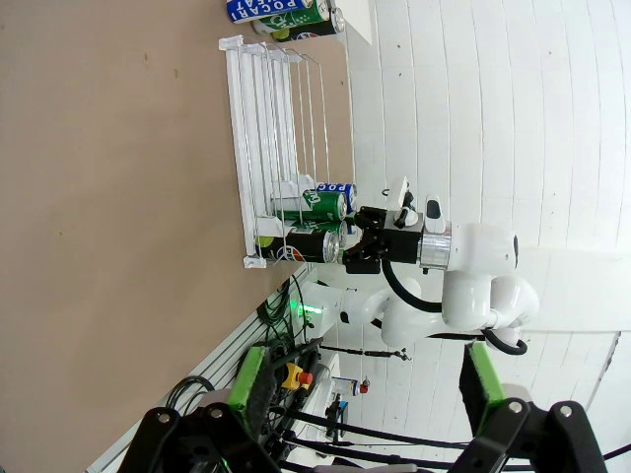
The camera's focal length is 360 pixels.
pixel <420, 41> depth from viewpoint:
1.76 m.
distant one of pixel <358, 411>, pixel <572, 245>:
Pixel <358, 411>.
farther one between pixel <113, 197> and pixel <477, 275>:
Pixel <477, 275>.
depth separation pixel <297, 330> to pixel <574, 148>:
0.43 m.
Distance (pixel <358, 411>, pixel <572, 245>):
1.96 m.
